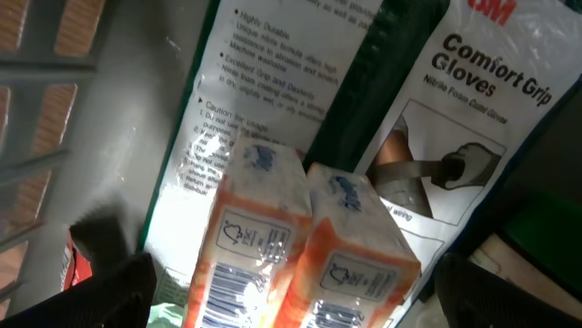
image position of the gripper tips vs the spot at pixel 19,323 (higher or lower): Higher
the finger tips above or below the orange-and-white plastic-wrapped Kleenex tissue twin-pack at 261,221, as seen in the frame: Below
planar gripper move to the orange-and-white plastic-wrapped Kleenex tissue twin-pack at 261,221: Left 6 millimetres, up 31 millimetres
